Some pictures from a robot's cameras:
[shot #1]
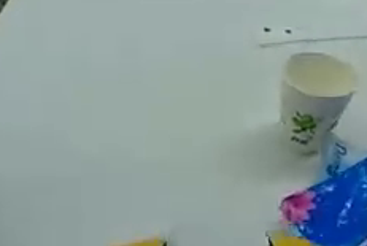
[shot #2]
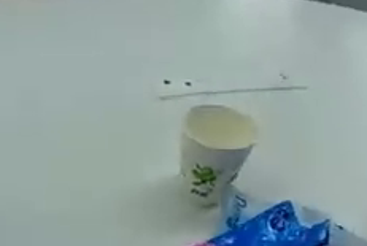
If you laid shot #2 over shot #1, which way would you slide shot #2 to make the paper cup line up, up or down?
Up
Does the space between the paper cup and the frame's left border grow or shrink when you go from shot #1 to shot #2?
Shrink
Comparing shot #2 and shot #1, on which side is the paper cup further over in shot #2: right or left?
Left
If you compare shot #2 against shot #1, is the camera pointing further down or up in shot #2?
Up
